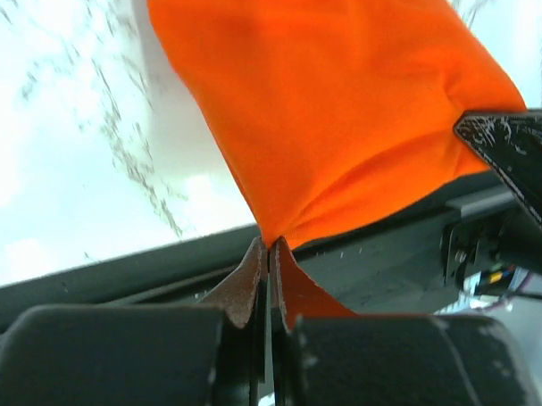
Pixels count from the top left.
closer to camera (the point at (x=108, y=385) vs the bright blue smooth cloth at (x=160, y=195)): No bright blue smooth cloth in this image
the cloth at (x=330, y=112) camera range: 15.9 centimeters
